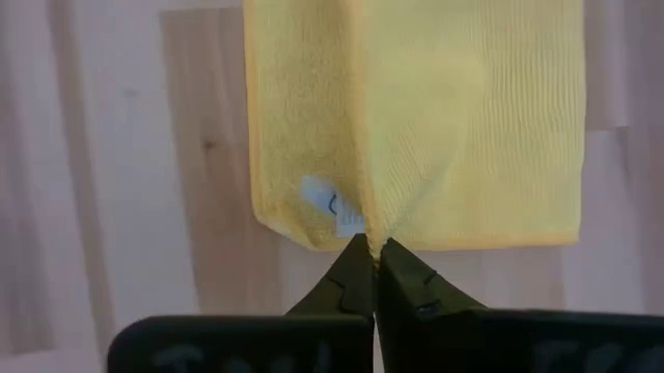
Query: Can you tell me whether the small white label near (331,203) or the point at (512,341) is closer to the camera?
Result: point at (512,341)
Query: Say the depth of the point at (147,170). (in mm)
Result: 144
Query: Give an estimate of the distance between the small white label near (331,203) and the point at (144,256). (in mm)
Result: 84
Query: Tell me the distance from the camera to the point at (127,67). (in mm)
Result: 141
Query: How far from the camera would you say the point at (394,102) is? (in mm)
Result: 139
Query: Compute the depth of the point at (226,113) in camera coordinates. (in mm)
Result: 147
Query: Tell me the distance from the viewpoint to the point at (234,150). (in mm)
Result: 148
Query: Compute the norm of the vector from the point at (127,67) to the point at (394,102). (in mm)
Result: 114
